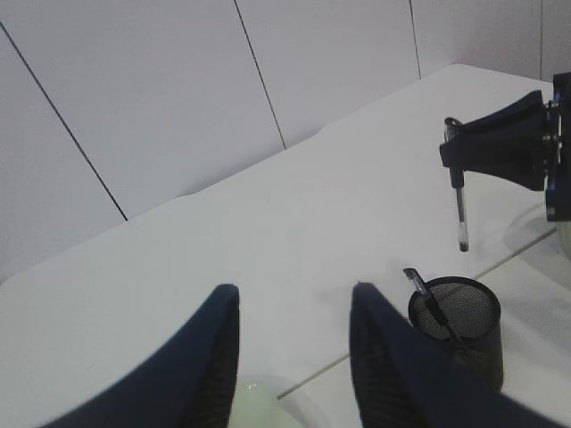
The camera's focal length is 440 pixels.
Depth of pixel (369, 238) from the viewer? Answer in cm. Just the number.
69

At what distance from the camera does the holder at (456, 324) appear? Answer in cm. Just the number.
45

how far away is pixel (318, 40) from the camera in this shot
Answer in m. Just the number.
0.98

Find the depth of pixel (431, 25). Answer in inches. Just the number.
42

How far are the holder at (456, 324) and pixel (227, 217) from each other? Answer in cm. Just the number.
52

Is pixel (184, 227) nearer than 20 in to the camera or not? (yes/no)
No.

